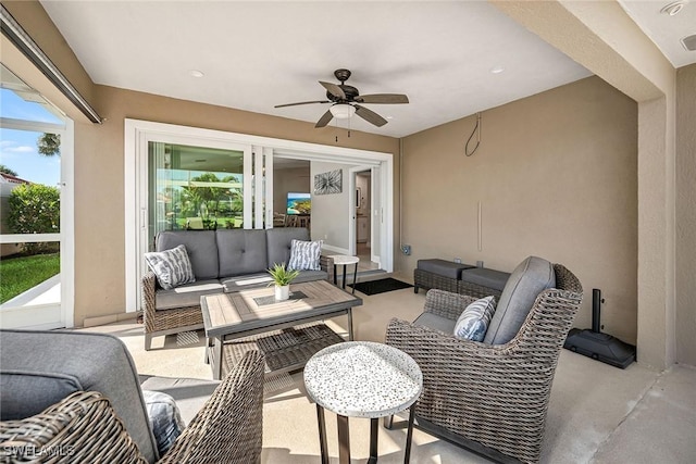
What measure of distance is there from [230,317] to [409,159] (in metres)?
4.27

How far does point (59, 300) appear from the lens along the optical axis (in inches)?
118

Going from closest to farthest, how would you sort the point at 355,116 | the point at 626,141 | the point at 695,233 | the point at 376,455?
the point at 376,455, the point at 695,233, the point at 626,141, the point at 355,116

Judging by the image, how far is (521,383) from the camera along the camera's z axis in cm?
130

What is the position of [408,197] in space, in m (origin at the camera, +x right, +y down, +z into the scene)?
(1.11, -0.64, 5.34)

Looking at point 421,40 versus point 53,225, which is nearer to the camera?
point 421,40

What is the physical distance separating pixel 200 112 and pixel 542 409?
4.30 meters

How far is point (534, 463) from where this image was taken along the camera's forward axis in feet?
4.50

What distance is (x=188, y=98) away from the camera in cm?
354

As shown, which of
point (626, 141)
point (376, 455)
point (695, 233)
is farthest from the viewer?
point (626, 141)

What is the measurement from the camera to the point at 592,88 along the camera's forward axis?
2926 millimetres

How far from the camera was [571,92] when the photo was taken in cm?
308

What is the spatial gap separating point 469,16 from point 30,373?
2715 millimetres

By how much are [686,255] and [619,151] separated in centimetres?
106

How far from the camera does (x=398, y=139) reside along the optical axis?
5453mm

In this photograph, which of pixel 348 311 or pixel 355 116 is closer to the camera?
pixel 348 311

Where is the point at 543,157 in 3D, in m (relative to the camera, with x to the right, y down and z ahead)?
(2.25, -0.87, 3.36)

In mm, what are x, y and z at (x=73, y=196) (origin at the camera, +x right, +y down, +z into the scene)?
(-2845, -372, 3016)

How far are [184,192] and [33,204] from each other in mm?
1345

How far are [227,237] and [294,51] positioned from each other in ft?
7.13

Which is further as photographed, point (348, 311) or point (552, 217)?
point (552, 217)

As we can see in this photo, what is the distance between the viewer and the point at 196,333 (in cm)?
292

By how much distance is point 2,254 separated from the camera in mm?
2619
